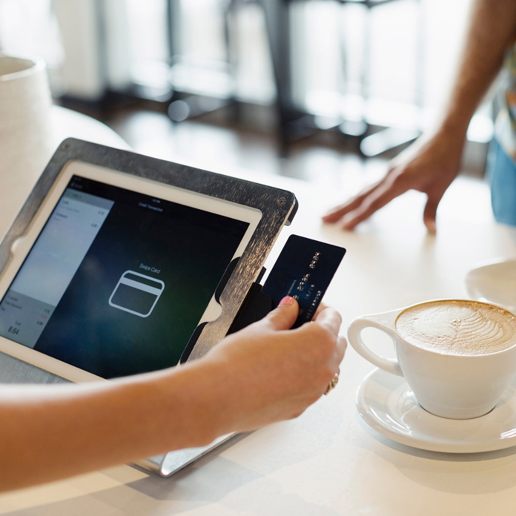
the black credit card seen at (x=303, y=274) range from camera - 78.2 centimeters
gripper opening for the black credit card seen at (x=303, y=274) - 4.8 centimeters
